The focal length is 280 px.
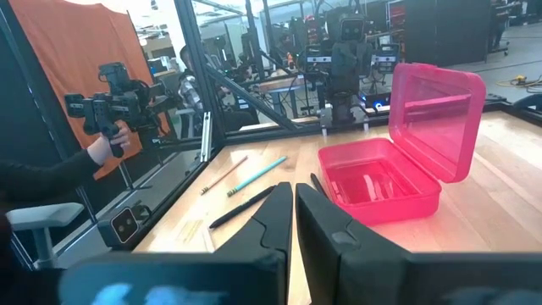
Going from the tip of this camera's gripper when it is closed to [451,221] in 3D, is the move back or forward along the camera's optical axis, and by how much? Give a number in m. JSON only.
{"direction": "forward", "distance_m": 0.228}

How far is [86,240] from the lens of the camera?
188.9cm

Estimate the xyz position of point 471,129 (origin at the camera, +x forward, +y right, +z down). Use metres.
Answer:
(0.313, 0.231, -0.026)

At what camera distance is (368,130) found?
2.273 feet

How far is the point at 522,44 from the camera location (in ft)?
14.360

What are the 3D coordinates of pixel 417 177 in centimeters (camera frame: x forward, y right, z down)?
(41.4, 22.3, 3.9)

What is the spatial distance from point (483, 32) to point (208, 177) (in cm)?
536.4

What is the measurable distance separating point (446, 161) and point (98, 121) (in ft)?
2.244

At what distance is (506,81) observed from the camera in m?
3.497

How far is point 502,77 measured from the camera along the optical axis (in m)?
3.636

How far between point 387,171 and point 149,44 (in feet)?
12.052

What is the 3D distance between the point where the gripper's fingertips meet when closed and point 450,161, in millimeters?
323

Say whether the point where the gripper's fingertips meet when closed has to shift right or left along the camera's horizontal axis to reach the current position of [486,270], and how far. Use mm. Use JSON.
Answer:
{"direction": "right", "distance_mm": 17}

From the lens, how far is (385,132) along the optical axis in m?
0.655

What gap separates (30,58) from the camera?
1837 millimetres

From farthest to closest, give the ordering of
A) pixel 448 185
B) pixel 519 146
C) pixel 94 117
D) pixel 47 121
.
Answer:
1. pixel 47 121
2. pixel 94 117
3. pixel 519 146
4. pixel 448 185

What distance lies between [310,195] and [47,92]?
2445 millimetres

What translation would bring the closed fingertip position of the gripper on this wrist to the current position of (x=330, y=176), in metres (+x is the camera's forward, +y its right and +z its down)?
(0.401, 0.102, 0.027)

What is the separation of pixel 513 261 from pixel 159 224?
0.501 m

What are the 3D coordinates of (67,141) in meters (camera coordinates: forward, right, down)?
(2.006, -1.493, -0.072)

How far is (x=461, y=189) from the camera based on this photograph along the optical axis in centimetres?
39.2

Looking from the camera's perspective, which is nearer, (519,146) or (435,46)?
(519,146)

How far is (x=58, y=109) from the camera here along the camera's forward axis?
197.3cm

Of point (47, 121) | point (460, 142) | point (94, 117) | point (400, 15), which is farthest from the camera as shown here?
point (400, 15)

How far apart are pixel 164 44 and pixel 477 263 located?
13.381 feet

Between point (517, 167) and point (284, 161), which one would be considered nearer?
point (517, 167)

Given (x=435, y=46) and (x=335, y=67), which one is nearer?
(x=335, y=67)
